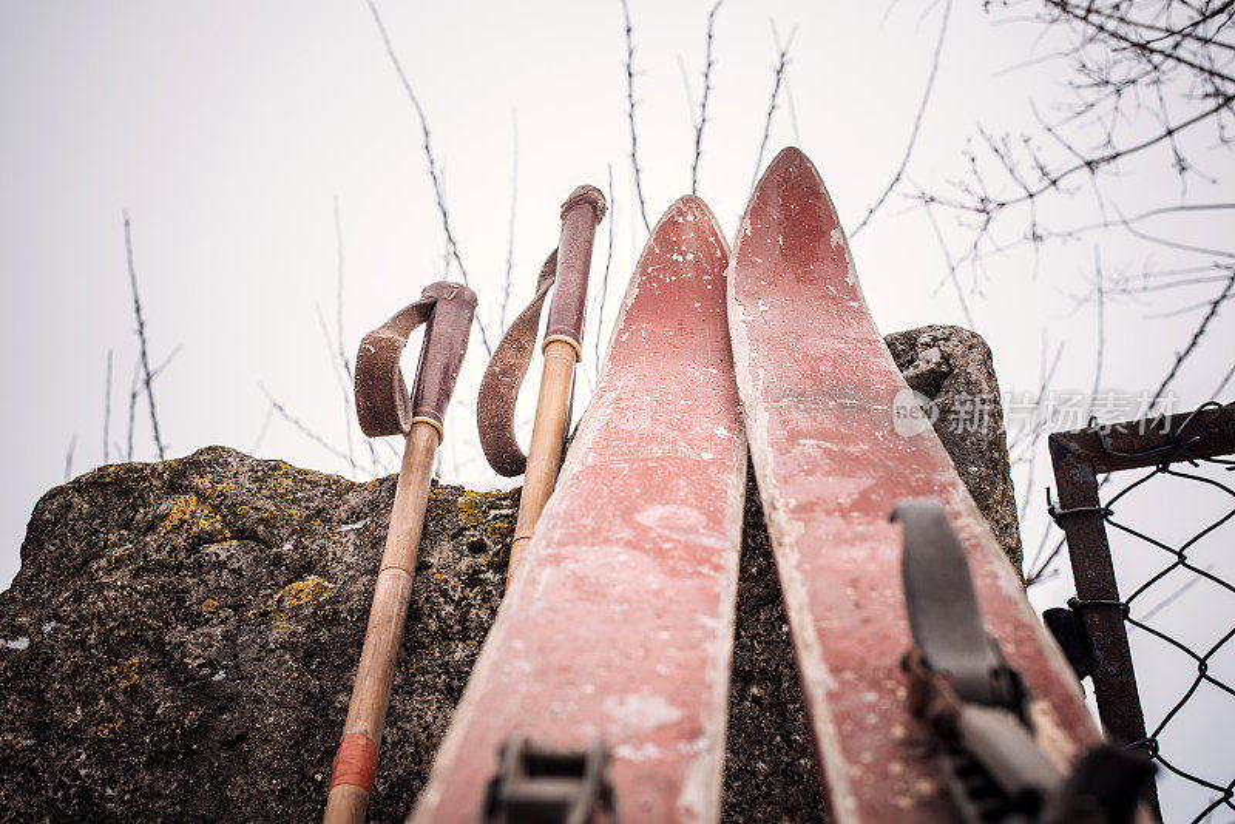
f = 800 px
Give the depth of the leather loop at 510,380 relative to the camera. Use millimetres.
484 mm

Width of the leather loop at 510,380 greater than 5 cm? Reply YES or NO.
NO

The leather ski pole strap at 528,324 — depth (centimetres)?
50 cm

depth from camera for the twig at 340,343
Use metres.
0.83 m

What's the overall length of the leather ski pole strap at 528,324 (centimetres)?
18 cm

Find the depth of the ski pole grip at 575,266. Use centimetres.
51 cm

